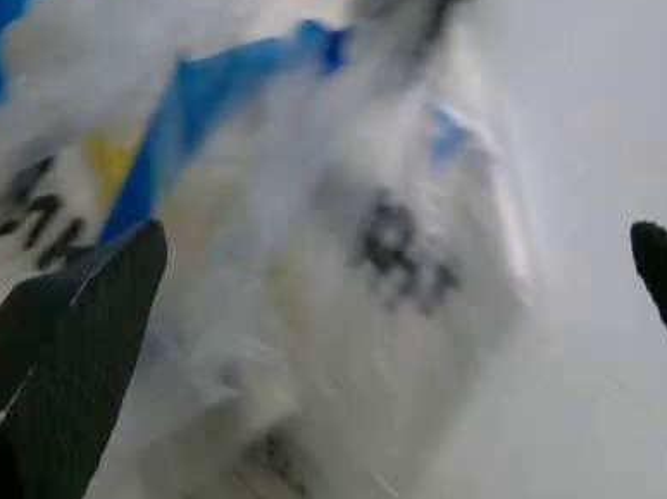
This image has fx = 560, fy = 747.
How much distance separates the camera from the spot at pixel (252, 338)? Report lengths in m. about 0.403 metres
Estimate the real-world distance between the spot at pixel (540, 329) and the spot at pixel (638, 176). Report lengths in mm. about 99 millimetres
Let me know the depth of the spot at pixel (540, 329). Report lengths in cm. about 38.0 centimetres
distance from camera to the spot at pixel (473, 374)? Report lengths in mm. about 385 millimetres
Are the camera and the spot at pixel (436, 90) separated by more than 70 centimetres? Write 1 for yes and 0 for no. 0
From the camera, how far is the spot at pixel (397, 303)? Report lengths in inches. about 15.3 inches
